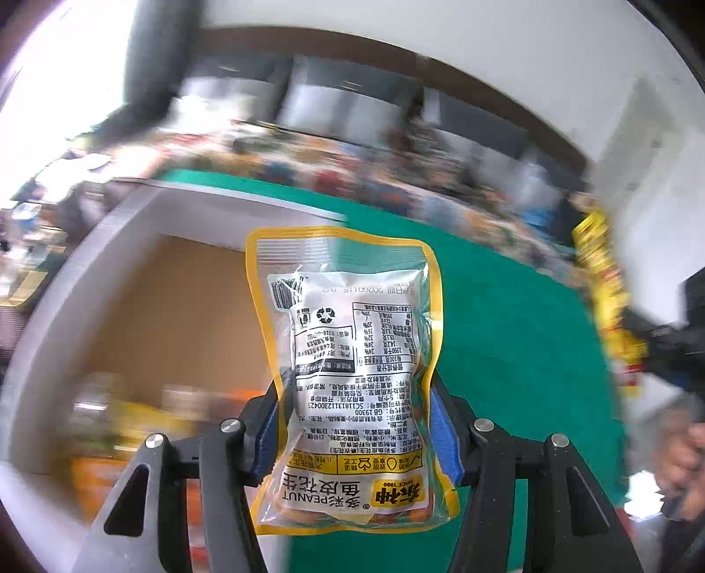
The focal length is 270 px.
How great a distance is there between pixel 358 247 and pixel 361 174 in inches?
35.83

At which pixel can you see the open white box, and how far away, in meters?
[132,229], 0.283 meters

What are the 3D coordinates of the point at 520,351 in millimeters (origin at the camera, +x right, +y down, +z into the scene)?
(321, 96, 455)

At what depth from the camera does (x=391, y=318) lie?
11.3cm

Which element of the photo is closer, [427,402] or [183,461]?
[183,461]

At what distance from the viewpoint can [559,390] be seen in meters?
0.418

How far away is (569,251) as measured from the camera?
1.100 meters

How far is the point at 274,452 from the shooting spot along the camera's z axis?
0.079 m

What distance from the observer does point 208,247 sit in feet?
1.300

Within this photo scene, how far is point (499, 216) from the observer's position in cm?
109.7

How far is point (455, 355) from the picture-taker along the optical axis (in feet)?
1.333

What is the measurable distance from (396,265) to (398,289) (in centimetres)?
1.3

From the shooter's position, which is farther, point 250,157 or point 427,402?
point 250,157

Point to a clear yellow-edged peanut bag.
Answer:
(353, 375)

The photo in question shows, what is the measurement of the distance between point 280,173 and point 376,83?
707mm

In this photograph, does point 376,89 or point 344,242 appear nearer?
point 344,242

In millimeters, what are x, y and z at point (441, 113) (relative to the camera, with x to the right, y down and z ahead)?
(418, -920, 1041)

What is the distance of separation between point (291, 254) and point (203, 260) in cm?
33.5

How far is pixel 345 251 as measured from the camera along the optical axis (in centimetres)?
12.5
